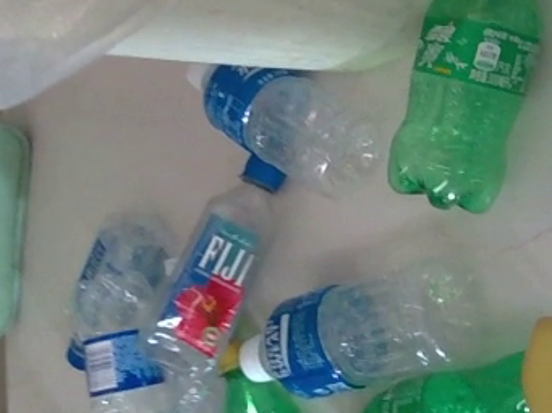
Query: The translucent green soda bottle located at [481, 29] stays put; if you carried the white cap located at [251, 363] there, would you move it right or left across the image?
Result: Right
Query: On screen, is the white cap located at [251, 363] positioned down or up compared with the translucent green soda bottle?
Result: Down
